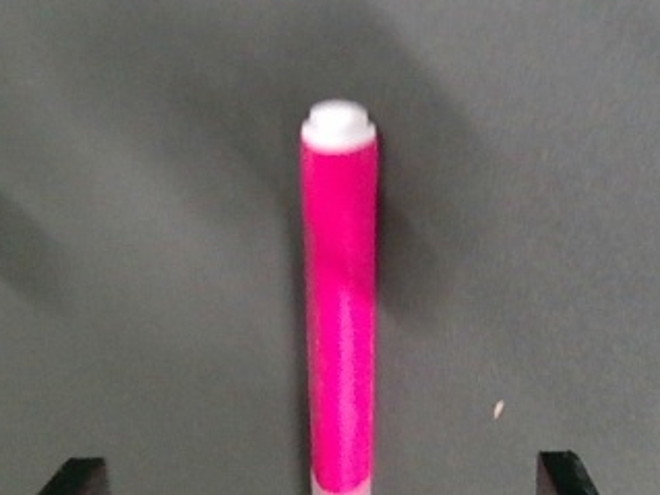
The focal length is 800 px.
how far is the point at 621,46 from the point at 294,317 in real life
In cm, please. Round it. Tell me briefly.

Between the point at 294,317 and the point at 621,46, the distance is 10 centimeters.

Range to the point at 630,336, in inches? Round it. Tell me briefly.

The range from the camera to the point at 630,336 is 7 inches.

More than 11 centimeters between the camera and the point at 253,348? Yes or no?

Yes.

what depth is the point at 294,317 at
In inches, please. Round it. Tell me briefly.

The z-distance from the camera to the point at 294,317 is 8 inches.

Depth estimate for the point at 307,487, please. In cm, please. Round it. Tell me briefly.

The depth of the point at 307,487 is 22 centimeters.

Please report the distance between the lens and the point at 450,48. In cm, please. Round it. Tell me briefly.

The point at 450,48 lies at roughly 16 centimeters from the camera.

